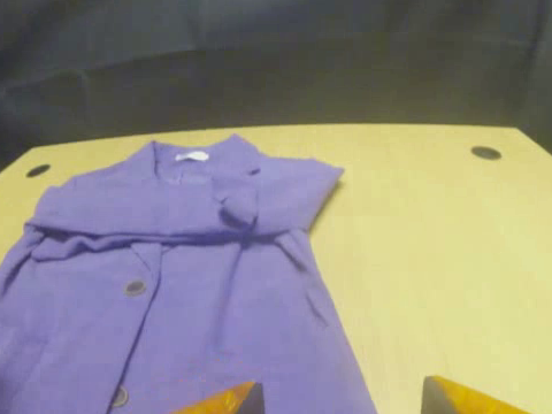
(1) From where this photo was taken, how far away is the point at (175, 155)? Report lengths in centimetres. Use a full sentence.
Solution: In camera coordinates, the point at (175, 155) has a depth of 60.7 centimetres.
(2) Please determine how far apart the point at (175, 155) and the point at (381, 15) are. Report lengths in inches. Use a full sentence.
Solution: The point at (381, 15) lies at a distance from the point at (175, 155) of about 18.0 inches.
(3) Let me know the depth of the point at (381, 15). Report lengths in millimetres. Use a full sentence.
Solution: The point at (381, 15) lies at roughly 563 millimetres from the camera.
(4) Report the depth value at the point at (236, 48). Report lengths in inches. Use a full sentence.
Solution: The point at (236, 48) lies at roughly 25.3 inches from the camera.
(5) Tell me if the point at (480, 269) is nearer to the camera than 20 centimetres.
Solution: Nope
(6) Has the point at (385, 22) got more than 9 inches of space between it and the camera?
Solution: Yep
